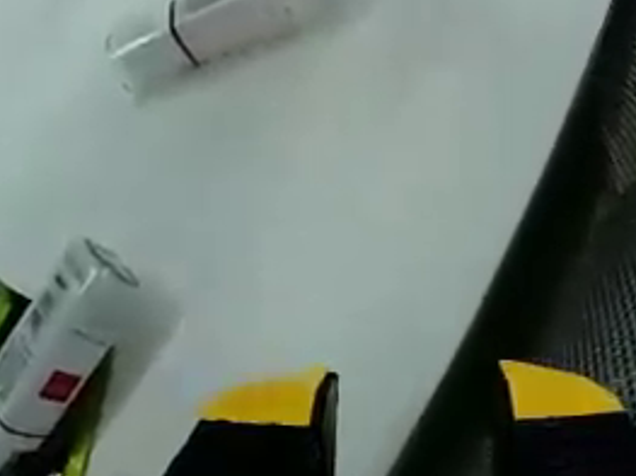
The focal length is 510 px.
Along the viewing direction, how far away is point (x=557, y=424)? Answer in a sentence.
That's 8.6 cm.

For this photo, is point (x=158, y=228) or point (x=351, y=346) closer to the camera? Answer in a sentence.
It looks like point (x=351, y=346) is nearer.

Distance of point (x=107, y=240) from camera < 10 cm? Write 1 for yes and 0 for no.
0

